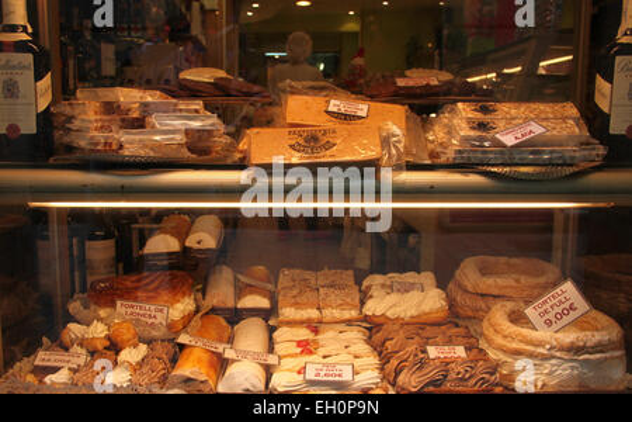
<question>Less than 7 ft between the lens and the wine bottle at x=100, y=249? True or false?</question>
<answer>true</answer>
<question>Can you tell if the point at x=555, y=89 is closer to the camera than the point at x=444, y=172? True or false?</question>
<answer>false</answer>
<question>I need the actual distance from the bread roll at x=201, y=359 to the brown pastry crust at x=548, y=342, not the on-screen one. Give it in feet.</question>
<answer>2</answer>
<question>The brown pastry crust at x=548, y=342 — depth in feet?</question>
<answer>5</answer>
